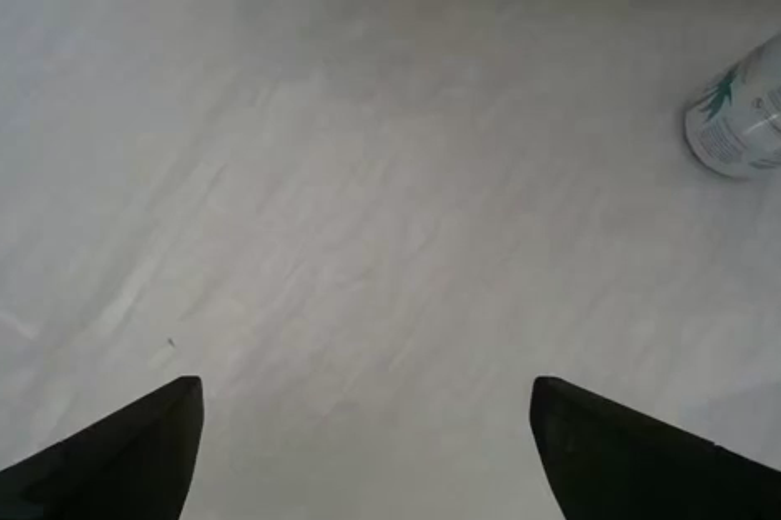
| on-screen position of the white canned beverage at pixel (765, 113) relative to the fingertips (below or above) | above |
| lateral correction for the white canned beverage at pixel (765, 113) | right |
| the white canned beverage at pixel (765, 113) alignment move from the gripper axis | right by 7 inches, up by 2 inches |
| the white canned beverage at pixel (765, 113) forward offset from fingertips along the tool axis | 6 inches |
